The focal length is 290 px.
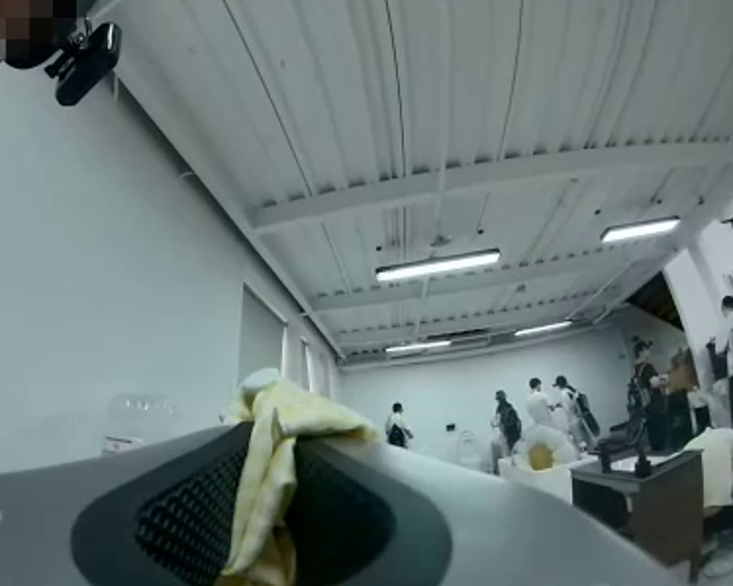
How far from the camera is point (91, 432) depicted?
0.71 meters

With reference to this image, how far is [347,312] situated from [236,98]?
10.707 feet

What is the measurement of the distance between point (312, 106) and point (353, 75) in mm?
302

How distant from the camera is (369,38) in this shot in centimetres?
126.3

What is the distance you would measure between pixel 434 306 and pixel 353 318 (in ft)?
3.96

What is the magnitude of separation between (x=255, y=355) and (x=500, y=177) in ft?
8.32

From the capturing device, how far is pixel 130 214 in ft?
3.58

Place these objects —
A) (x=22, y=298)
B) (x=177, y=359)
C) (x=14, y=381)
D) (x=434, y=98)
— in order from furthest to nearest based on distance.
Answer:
(x=434, y=98), (x=177, y=359), (x=22, y=298), (x=14, y=381)

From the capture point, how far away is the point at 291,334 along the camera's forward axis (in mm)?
3670

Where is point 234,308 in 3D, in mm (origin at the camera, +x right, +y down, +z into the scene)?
(-982, 124, 2064)

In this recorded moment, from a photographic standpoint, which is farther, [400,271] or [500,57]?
[400,271]

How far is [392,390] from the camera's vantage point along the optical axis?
502.2cm

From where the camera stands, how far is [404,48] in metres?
1.34

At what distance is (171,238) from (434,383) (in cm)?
460.7

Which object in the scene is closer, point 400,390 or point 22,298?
point 22,298

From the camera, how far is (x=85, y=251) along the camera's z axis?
81.3cm

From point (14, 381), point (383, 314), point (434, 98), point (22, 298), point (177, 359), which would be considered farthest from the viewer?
point (383, 314)

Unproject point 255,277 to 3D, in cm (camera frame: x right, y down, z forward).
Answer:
(-102.0, -14.6, 261.5)

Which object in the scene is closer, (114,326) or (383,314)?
(114,326)

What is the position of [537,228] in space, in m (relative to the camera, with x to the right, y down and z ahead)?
(1.866, -0.665, 3.134)

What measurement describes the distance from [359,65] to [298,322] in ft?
10.07

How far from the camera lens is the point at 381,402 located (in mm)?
4975

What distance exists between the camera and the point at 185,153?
141.4 cm
